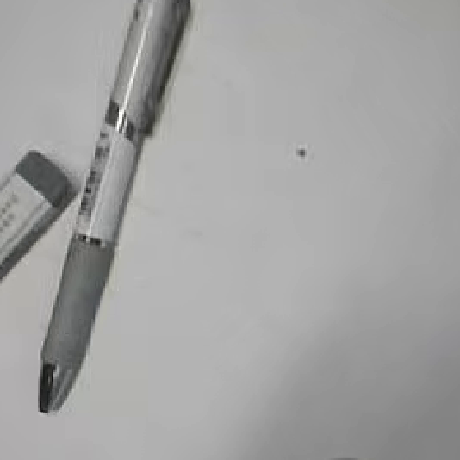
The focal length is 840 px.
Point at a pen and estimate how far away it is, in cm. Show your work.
Position in the image: (162, 2)
Edges: (84, 186), (127, 199)
Size in pixels = sqrt((127 - 84)**2 + (199 - 186)**2) = 45 px
Real size ~ 1.3 cm
Distance from the camera = focal length * real size / size in pixels = 840 * 1.3 / 45 = 24.3 cm
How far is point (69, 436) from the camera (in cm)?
26.3
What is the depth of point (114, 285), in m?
0.261
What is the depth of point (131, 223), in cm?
26.0
